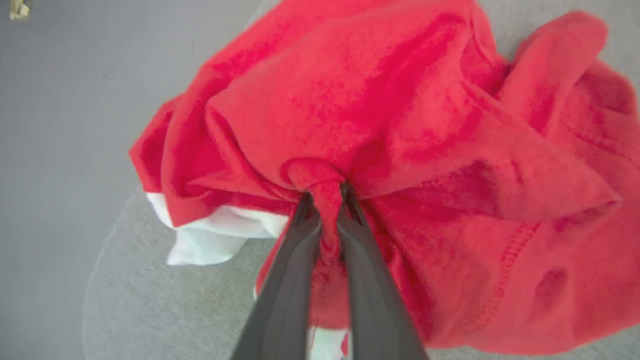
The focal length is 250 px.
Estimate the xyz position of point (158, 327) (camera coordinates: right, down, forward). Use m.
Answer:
(-0.104, 0.096, 0.157)

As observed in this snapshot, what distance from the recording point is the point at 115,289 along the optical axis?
0.170 m

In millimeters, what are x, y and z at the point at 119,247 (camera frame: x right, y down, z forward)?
(-145, 49, 174)

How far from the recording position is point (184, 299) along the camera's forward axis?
0.508ft

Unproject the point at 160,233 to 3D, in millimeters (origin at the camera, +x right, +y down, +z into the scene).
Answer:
(-107, 36, 164)

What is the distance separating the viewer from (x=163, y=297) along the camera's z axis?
158 millimetres

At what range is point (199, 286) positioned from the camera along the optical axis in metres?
0.155

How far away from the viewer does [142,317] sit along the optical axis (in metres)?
0.161

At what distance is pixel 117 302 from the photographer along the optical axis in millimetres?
169

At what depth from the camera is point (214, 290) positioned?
15.3 cm

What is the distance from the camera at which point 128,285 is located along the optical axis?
0.167 meters

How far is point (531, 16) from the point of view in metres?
0.139
